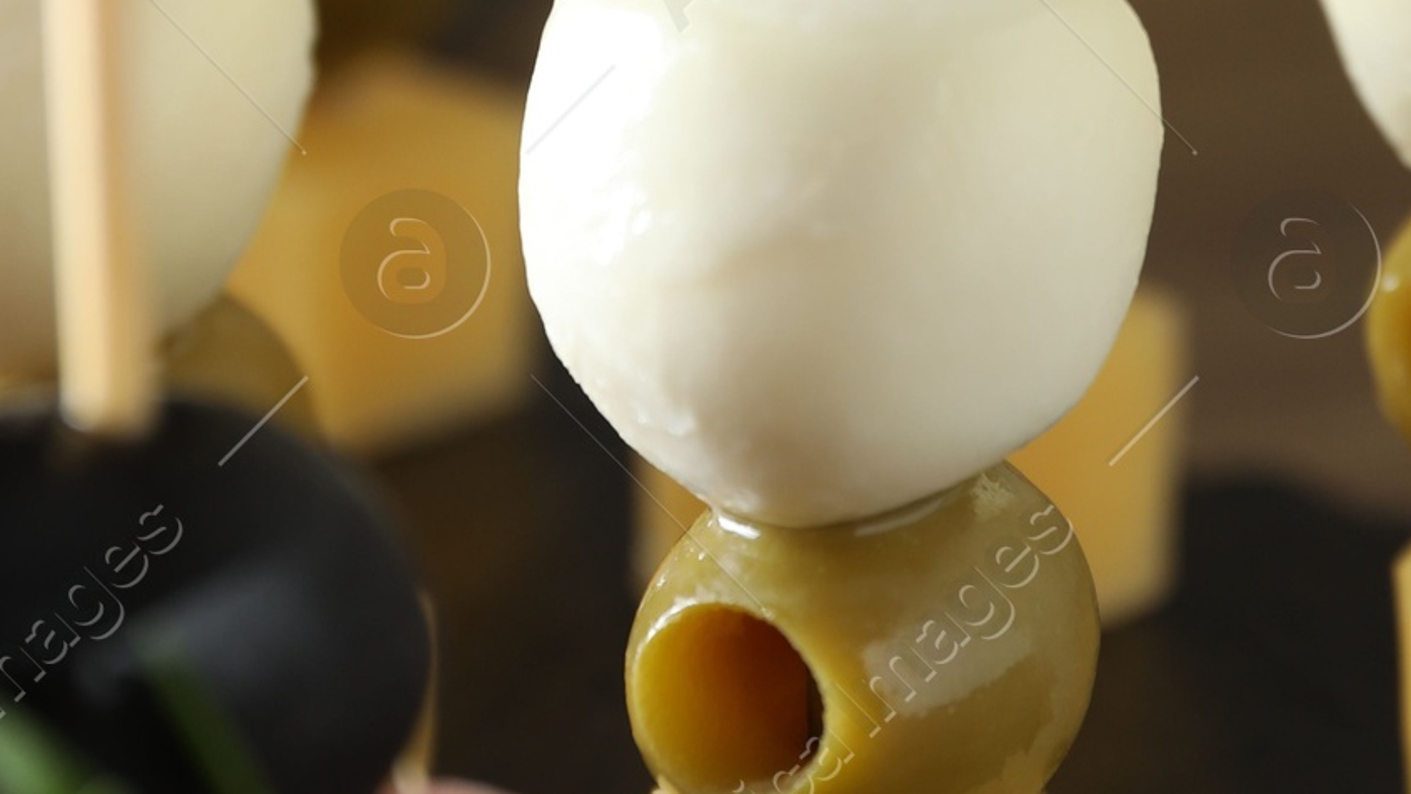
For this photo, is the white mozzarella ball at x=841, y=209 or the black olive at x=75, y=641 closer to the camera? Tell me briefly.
The black olive, it seems.
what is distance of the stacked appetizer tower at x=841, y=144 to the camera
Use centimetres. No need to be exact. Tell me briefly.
Maybe 23 centimetres.
